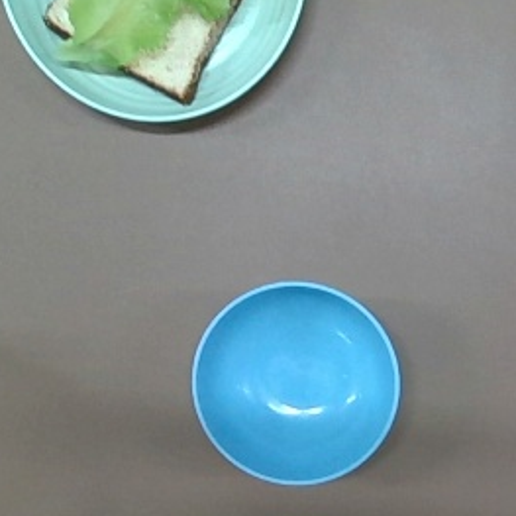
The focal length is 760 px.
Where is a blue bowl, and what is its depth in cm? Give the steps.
Location: (295, 367)
Endpoints: (193, 383), (399, 383)
Apparent span = 399 - 193 = 206 px
Real span: about 13.6 cm
Depth = focal length * real span / apparent span = 760 * 13.6 / 206 = 50.2 cm
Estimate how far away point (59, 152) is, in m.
0.519
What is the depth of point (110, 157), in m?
0.520
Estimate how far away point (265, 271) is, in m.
0.533
